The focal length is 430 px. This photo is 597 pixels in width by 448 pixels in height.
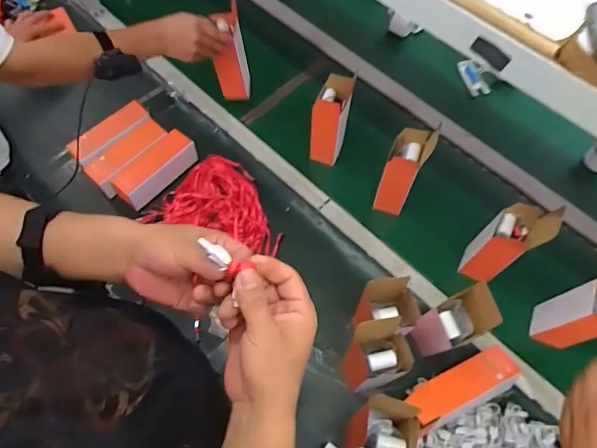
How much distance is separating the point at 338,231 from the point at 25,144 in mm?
730

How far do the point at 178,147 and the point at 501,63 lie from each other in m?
0.672

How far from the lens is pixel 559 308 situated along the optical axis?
76.3 cm

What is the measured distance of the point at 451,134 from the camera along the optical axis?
1.016 metres

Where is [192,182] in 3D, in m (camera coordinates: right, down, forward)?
(-0.230, -0.089, 0.934)

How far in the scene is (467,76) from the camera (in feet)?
3.544

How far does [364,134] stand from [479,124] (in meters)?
0.325

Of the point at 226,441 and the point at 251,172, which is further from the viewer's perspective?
the point at 251,172

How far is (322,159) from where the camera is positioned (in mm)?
954

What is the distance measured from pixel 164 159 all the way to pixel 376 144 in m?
0.491

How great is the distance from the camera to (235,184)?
91.8cm

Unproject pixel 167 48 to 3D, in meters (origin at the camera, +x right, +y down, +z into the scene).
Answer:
(-0.243, -0.325, 0.802)

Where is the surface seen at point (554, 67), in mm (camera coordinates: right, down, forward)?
(229, -139, 385)

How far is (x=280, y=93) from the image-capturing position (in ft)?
3.605

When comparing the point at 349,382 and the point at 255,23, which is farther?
the point at 255,23

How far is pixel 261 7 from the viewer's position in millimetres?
1194

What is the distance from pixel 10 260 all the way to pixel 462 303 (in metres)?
0.587

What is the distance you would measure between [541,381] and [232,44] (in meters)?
0.859

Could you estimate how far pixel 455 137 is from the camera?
101.7 centimetres

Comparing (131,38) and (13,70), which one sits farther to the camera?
(131,38)

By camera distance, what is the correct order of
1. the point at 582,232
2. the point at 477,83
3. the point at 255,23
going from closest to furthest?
the point at 582,232 → the point at 477,83 → the point at 255,23

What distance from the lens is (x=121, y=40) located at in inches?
29.71

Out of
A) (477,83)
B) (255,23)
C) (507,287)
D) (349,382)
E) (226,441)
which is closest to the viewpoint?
(226,441)
